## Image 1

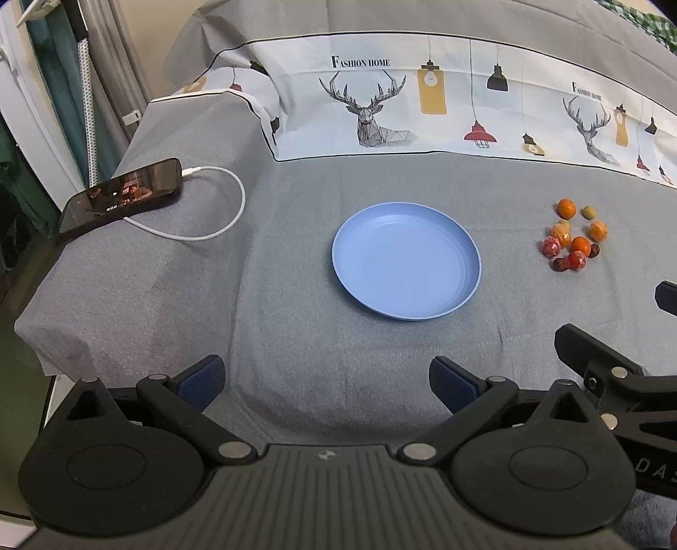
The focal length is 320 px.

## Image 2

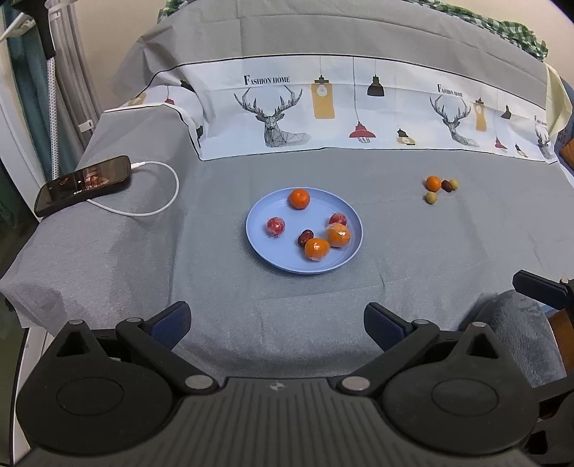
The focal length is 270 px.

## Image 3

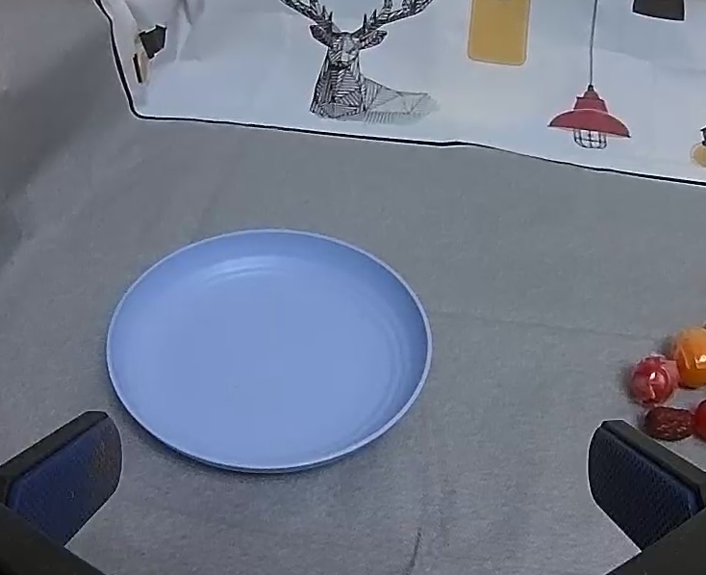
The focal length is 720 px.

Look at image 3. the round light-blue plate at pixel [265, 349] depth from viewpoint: 447 mm
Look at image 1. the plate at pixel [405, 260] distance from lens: 411 mm
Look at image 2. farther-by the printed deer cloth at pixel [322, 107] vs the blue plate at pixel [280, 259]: 257 mm
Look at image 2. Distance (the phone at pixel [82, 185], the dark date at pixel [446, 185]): 715 mm
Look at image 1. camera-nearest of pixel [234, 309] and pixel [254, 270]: pixel [234, 309]
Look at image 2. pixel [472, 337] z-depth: 72 mm
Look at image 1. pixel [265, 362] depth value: 348 mm
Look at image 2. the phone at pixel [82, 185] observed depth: 294 mm
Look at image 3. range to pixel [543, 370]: 443 mm
